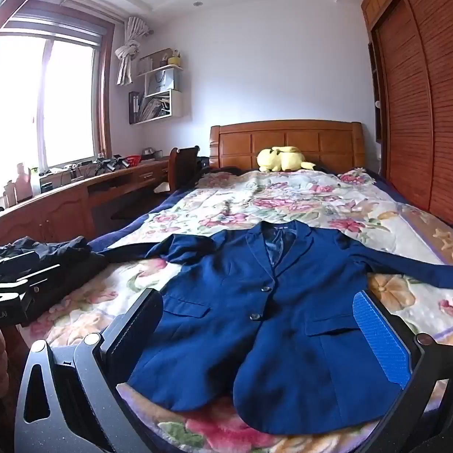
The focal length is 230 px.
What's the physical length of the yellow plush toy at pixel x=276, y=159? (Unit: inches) Around 13.5in long.
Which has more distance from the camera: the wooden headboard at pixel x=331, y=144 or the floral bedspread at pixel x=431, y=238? The wooden headboard, by depth.
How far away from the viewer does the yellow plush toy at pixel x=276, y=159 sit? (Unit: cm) It's roughly 161.1cm from the lens.
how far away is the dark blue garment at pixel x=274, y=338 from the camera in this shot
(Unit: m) It's about 0.309m away.
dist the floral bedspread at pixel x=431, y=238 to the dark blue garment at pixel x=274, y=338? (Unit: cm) Around 51.8cm.
